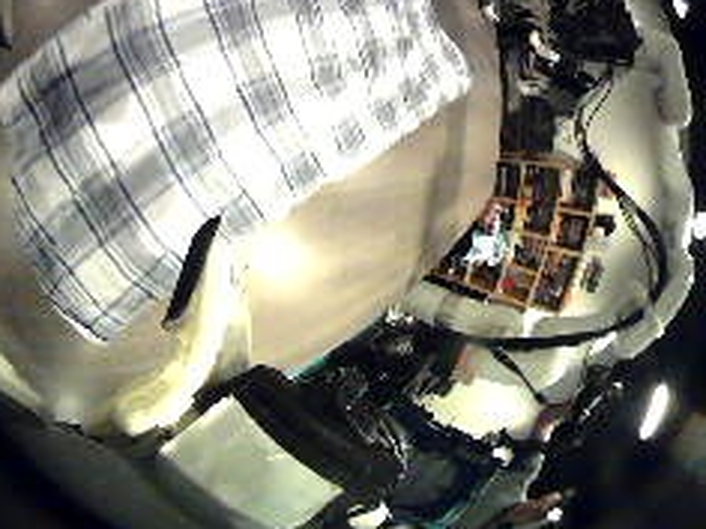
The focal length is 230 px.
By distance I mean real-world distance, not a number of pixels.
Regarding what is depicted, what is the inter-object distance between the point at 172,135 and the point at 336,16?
6.45 inches

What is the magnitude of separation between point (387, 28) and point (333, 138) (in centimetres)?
13.9

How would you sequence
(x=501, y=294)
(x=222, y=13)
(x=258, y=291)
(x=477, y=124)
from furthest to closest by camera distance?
(x=501, y=294)
(x=477, y=124)
(x=258, y=291)
(x=222, y=13)

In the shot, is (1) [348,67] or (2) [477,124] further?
(2) [477,124]

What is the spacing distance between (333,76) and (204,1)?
0.117 m

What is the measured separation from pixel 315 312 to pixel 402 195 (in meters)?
0.197

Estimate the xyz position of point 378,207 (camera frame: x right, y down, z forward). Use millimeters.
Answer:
(34, -71, 287)

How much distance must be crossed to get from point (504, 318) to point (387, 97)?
0.504 metres

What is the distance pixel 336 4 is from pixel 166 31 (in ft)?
0.468

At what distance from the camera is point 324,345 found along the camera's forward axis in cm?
32.7

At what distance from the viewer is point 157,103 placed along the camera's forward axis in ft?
0.234

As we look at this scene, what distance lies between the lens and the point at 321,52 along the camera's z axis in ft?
0.397

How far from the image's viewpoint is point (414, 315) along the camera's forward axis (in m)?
0.587

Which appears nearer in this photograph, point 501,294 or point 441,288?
point 441,288

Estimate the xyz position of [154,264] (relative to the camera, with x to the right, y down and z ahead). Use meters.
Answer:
(-0.113, 0.010, 0.106)

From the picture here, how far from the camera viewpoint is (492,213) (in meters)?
1.653

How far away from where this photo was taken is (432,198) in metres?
0.395

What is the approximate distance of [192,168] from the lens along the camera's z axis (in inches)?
3.97

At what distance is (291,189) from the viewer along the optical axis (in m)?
0.159

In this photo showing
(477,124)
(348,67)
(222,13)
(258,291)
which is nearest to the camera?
(222,13)

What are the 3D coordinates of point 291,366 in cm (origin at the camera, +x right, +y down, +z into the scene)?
(-7.5, 13.8, 29.6)

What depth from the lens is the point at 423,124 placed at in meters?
0.295

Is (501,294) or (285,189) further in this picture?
(501,294)
